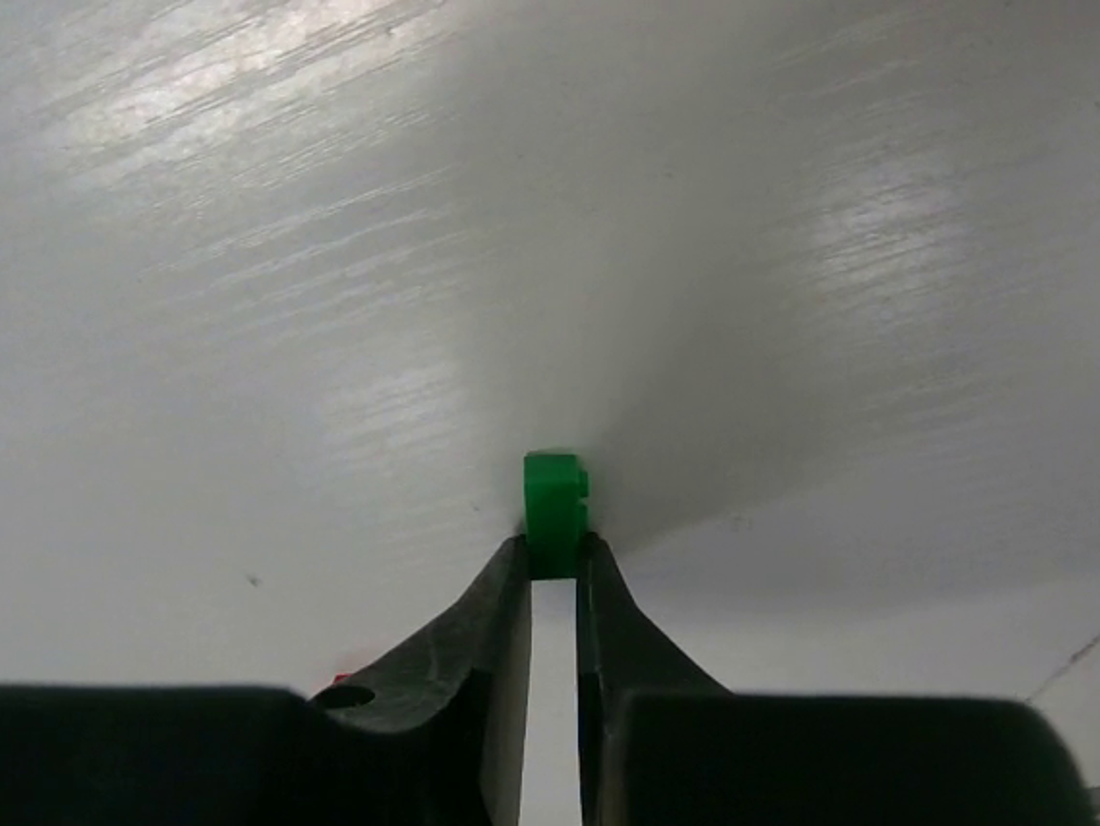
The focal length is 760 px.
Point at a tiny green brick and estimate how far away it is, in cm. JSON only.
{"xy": [557, 482], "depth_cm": 13.4}
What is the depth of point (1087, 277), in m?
0.11
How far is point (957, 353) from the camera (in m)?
0.12
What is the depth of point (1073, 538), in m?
0.14
